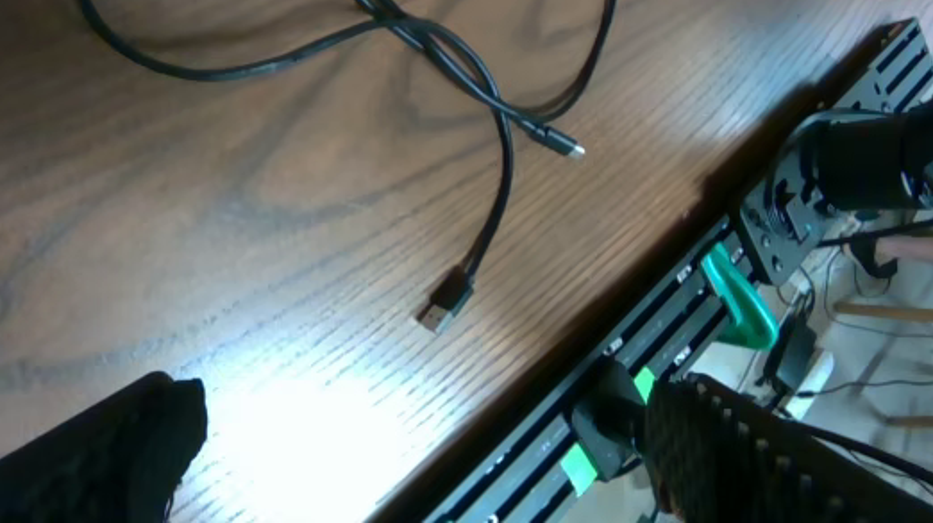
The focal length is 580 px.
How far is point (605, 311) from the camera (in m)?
0.35
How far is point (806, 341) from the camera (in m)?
1.77
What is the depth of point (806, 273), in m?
1.83
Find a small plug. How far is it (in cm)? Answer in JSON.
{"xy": [451, 293], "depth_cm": 30.4}
